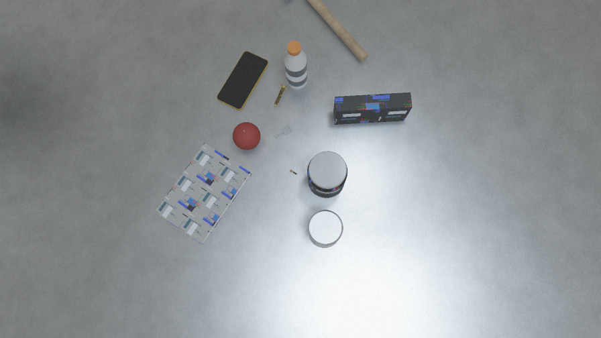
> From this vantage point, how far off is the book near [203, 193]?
942 millimeters
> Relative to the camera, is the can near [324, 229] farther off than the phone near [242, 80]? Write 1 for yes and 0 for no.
0
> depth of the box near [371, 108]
905 millimeters
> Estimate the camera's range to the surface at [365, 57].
1017 millimeters
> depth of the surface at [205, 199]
938 millimeters
